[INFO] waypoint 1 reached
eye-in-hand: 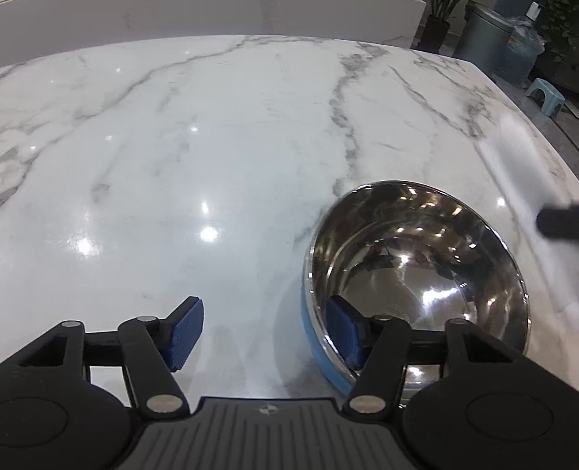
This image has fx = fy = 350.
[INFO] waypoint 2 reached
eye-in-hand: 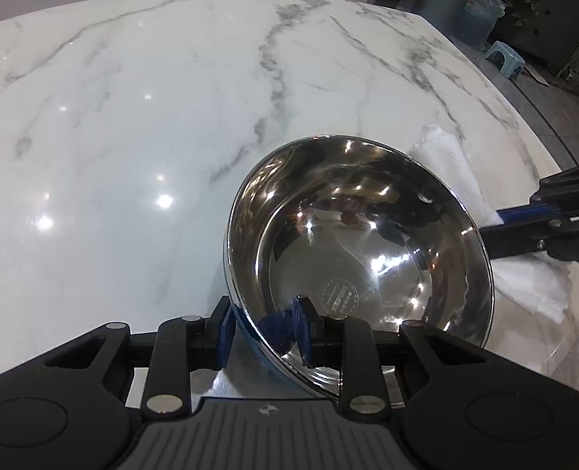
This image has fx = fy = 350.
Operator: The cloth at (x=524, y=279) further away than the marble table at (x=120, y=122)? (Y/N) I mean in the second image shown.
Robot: N
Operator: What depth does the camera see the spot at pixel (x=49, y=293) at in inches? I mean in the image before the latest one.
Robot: 7.0
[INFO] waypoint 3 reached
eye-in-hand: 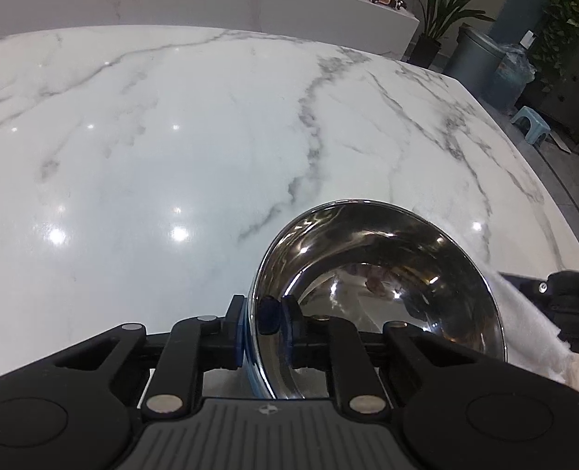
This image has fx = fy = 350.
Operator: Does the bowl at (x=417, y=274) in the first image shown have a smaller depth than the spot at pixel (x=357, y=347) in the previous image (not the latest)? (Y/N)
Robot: N
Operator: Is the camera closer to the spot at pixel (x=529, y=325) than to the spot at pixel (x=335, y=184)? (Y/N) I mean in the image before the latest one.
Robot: N
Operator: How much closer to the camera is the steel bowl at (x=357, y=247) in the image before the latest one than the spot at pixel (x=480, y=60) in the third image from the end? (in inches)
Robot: 47.9
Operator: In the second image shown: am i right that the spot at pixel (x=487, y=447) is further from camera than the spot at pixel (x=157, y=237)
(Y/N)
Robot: N
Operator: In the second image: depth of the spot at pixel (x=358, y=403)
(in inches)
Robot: 2.5
